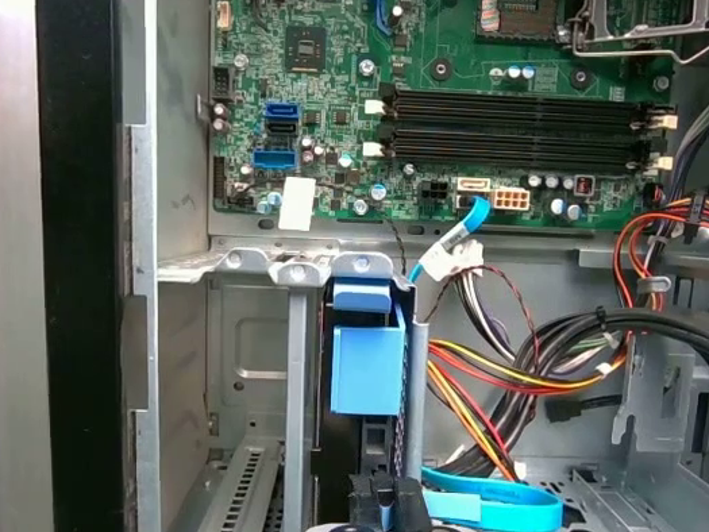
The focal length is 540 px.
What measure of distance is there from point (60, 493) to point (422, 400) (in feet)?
0.35

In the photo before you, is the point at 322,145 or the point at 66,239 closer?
the point at 66,239

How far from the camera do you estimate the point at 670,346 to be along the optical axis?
0.26m

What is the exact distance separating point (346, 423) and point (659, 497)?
0.22 meters

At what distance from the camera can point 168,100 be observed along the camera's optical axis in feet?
0.73

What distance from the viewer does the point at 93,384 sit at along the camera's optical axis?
0.14 metres

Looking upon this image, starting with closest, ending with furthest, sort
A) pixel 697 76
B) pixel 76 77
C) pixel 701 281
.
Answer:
pixel 76 77, pixel 701 281, pixel 697 76

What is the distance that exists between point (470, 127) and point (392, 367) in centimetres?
17.4

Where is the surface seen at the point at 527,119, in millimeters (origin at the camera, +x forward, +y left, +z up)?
(286, -91, 77)

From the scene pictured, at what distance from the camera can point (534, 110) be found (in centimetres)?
28.5

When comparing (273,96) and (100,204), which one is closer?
(100,204)

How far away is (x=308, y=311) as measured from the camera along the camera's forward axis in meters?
0.16

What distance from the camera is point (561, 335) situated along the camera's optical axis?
10.42 inches

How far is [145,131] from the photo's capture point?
14.0 centimetres

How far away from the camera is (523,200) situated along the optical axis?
0.28 meters

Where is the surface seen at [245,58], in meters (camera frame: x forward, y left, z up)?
(0.282, 0.057, 0.108)

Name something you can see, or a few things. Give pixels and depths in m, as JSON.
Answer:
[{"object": "disk", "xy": [366, 369], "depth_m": 0.155}]

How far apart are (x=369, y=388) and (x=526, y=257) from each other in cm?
18.5
